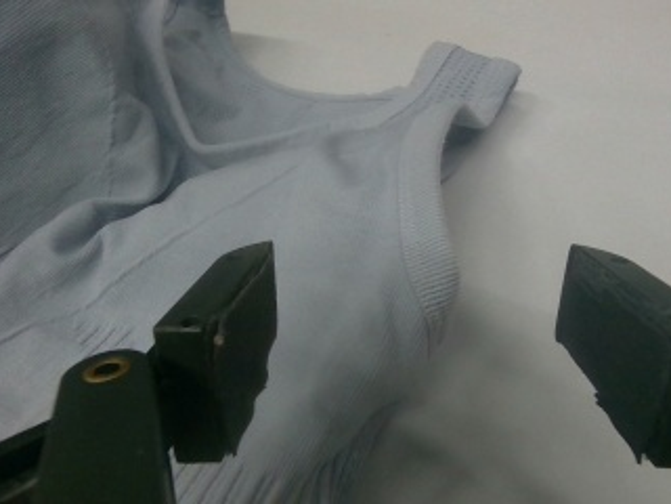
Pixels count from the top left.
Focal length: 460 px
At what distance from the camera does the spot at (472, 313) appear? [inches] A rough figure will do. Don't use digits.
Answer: Seven inches.
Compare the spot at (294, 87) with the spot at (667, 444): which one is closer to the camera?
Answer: The spot at (667, 444).
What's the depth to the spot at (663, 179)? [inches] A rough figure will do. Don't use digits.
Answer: Seven inches.
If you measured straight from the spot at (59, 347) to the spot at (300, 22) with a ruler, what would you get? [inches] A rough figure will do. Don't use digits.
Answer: Ten inches.
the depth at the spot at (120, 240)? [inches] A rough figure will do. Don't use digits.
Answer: Eight inches.
